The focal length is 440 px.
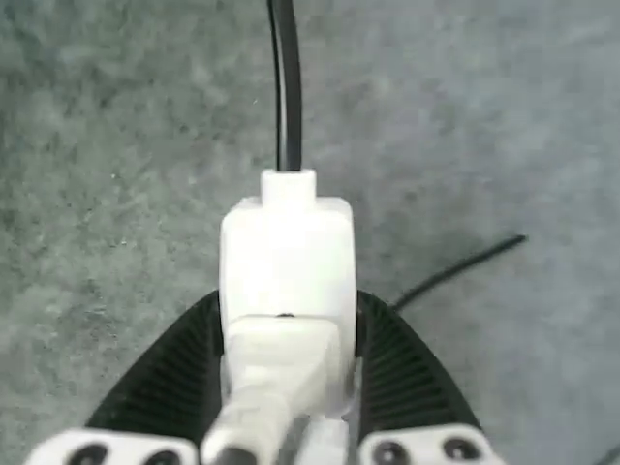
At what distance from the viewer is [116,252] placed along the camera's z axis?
0.557 feet

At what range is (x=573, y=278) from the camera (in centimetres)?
23.0

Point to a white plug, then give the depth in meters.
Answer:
(275, 367), 0.100 meters

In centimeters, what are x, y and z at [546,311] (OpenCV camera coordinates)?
(11.9, 4.1, 23.2)

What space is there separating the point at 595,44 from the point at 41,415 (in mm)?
287

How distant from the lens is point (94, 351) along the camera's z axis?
17.7 cm

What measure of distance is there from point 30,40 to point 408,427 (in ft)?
0.538

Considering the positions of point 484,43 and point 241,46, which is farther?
point 484,43

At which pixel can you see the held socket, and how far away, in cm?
(287, 248), 10.7 cm

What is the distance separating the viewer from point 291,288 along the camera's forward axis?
10.9cm

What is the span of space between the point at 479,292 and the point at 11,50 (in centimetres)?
21.5

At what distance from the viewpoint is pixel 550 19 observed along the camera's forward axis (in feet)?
0.619

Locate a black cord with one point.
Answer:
[285, 87]

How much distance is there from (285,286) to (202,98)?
90 millimetres

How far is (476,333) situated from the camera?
0.734 feet

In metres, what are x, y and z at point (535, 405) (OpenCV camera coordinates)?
(0.121, 0.097, 0.248)

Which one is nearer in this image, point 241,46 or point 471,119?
point 241,46

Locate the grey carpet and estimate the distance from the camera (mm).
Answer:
[116,116], 158 mm

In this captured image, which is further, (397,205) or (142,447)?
(397,205)

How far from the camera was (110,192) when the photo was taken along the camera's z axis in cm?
16.4

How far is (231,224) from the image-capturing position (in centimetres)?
10.7
